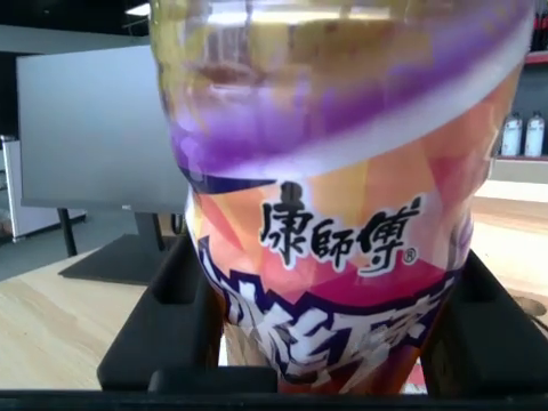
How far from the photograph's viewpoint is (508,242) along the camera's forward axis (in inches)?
18.89

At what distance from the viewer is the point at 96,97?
0.626 metres

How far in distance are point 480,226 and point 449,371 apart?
0.476 metres

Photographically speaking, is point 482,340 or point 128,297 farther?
point 128,297

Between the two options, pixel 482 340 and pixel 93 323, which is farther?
pixel 93 323

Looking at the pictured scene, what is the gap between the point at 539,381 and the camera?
2.61 inches

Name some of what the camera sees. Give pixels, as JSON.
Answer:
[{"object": "bottle", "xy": [338, 194]}]

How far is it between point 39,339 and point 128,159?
11.90 inches

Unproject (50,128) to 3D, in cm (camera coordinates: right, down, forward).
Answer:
(-38.3, -13.2, 65.1)

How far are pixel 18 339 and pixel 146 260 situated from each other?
0.229 m

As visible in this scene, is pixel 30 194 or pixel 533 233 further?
pixel 30 194

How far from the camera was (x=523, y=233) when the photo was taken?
46.5 cm

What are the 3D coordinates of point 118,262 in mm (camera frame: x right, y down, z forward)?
(-287, 104, 696)

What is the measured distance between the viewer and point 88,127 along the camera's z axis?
0.640 m

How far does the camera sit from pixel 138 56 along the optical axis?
1.969 ft

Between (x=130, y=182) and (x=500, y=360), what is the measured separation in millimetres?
658

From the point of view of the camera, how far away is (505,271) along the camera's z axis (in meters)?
0.495

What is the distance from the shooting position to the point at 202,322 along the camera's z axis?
0.079m
